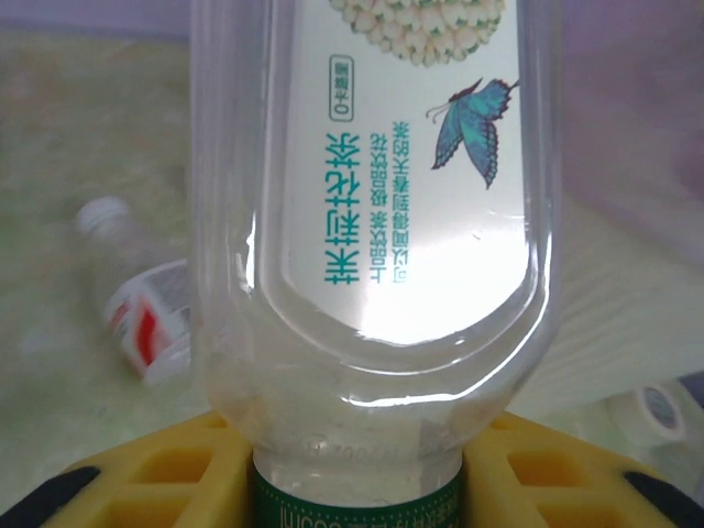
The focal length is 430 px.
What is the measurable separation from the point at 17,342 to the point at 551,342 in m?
0.336

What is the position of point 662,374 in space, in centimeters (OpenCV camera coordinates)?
(21.0, 7.5, 28.9)

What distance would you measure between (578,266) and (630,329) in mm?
53

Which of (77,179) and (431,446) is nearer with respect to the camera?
(431,446)

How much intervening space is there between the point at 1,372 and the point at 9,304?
4.5cm

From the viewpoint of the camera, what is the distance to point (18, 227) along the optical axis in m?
0.298

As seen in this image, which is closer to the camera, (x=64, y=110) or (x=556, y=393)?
(x=556, y=393)

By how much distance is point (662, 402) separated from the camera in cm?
46.3

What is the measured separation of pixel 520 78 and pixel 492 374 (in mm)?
43

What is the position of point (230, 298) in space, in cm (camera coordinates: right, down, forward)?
(-1.7, 0.5, 6.0)

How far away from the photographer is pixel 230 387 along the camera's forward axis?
6.1cm

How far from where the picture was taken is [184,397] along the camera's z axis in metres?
0.286

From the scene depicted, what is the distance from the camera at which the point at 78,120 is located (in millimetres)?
370

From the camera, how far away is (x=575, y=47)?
0.725 feet

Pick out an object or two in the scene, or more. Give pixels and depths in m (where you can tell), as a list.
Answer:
- clear plastic bottle [374,220]
- red-labelled bottle [138,308]: 0.246 m

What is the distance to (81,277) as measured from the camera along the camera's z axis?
299 millimetres

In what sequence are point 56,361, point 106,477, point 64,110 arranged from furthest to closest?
point 64,110 > point 56,361 > point 106,477

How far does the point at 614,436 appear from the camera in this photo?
451 millimetres
